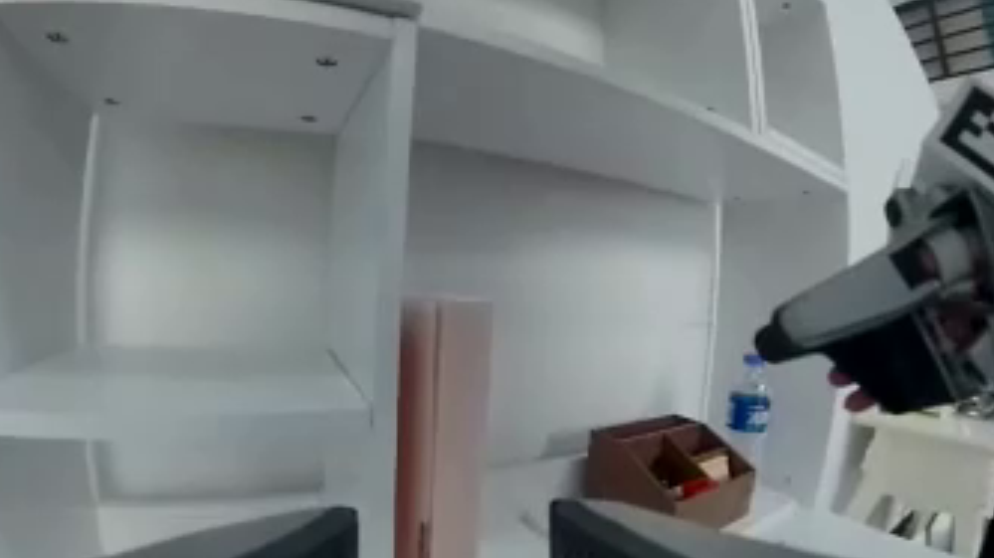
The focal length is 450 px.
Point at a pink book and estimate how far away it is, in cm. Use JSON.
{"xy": [446, 335], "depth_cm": 26.9}
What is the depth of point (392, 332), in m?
0.264
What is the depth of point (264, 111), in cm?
37.8
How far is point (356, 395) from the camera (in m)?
0.291
